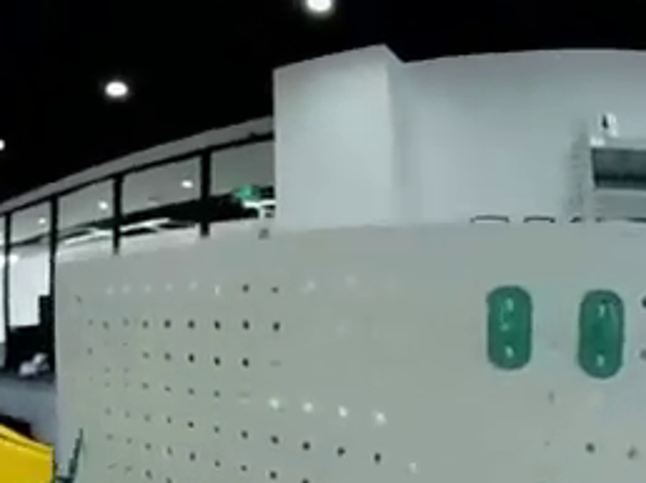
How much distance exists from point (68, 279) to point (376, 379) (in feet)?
1.061

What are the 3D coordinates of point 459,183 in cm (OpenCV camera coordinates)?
(72.7, -33.5, 278.1)

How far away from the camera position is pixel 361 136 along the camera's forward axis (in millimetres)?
2790

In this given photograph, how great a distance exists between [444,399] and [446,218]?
257.9 centimetres

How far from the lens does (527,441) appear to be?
0.859 feet

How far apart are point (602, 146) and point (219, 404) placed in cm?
201.5

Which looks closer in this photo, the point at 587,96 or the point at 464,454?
the point at 464,454

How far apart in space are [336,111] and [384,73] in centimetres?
34.1

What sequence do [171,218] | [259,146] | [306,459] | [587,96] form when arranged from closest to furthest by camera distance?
[306,459] → [587,96] → [259,146] → [171,218]

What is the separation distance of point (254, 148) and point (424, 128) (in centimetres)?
153.5

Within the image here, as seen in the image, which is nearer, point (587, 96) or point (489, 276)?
point (489, 276)

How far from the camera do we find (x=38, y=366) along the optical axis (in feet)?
7.954

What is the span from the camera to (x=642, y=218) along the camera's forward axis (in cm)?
230.6

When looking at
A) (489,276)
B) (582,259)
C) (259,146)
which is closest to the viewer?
(582,259)

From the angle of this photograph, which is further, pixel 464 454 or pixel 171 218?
pixel 171 218

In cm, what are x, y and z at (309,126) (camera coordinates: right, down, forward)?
(-5.8, -65.5, 295.3)

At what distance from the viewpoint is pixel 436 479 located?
28.2 centimetres

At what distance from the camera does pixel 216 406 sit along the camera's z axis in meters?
0.367

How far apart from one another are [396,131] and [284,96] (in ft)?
2.336

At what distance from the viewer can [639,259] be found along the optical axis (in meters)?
0.247

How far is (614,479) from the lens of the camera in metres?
0.234

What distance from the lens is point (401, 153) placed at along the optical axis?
279.8 centimetres

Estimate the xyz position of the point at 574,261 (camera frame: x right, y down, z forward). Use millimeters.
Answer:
(135, 2, 265)
